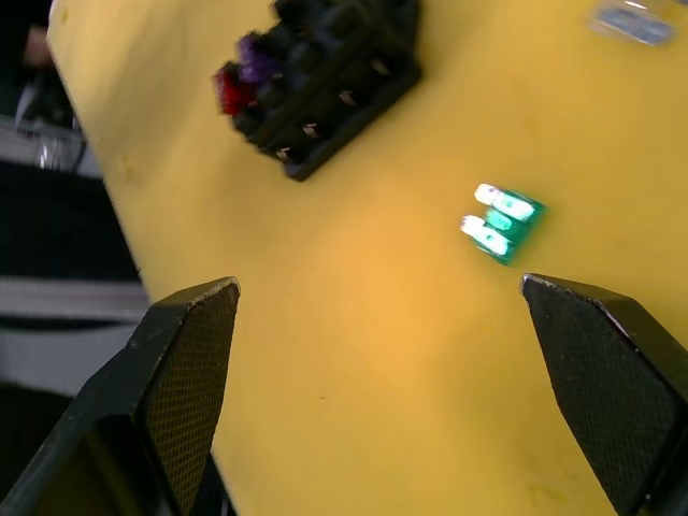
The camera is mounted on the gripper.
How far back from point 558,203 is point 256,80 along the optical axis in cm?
Close to 4.1 cm.
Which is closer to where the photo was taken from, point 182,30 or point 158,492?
It looks like point 158,492 is nearer.
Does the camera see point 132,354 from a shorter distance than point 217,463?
Yes.
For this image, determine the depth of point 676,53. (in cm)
Maybe 10.2 cm.
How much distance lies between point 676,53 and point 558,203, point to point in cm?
About 4.5 cm.
